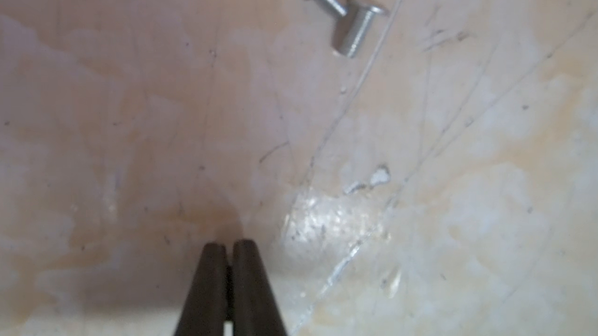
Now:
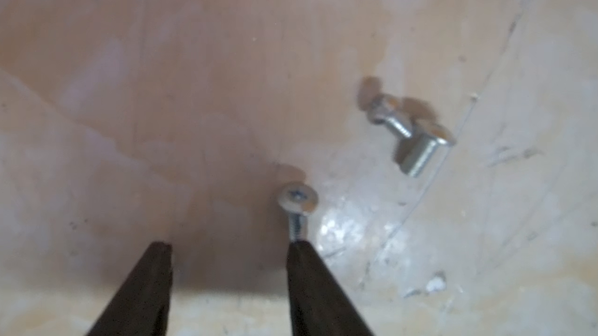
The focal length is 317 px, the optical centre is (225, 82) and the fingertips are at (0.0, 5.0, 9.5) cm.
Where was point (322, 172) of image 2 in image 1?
[261, 61]
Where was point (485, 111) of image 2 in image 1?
out of view
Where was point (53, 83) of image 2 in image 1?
out of view
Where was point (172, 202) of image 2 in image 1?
[103, 99]
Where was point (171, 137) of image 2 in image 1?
[98, 25]
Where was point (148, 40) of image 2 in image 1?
out of view
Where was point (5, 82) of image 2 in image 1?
out of view
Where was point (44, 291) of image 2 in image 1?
out of view
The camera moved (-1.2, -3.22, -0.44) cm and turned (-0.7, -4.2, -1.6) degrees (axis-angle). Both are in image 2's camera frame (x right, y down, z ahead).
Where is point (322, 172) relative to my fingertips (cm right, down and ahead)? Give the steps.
Same point in image 1: (261, 61)
Lens distortion: small
With the camera's turn undone = (261, 61) rotated by (0.7, 4.2, 1.6) degrees = (285, 58)
Disparity in y = 58 - 172 = -114 px
Pixels from centre = 58 - 82 = -24 px
Depth = (focal length × move down - pixels from centre × move ahead) / disparity = (317 × (-3.22) - (-24) × (-0.44)) / (-114) = (-1020.74 - 10.56) / (-114) = -1031.3 / (-114) = 9.0 cm
Right of the camera ≈ 2.8 cm
Down from the camera ≈ 2.4 cm
Offset = (right, down, depth) - fingertips = (2.8, 2.4, 9.0) - (0.0, 5.0, 9.5) = (2.8, -2.6, -0.5) cm
Would closing now pinch that exact spot? no
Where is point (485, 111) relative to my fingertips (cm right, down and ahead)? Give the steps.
Same point in image 1: out of view, so can't triangulate
Depth ≈ 9.3 cm
Right of the camera = (x - centre x) × depth / focal length = (485 - 225) × 9.3 / 317 = 7.6 cm
Down from the camera = (y - centre y) × depth / focal length = (111 - 82) × 9.3 / 317 = 0.9 cm
Offset = (right, down, depth) - fingertips = (7.6, 0.9, 9.3) - (0.0, 5.0, 9.5) = (7.6, -4.1, -0.2) cm
Would closing now pinch that exact spot? no
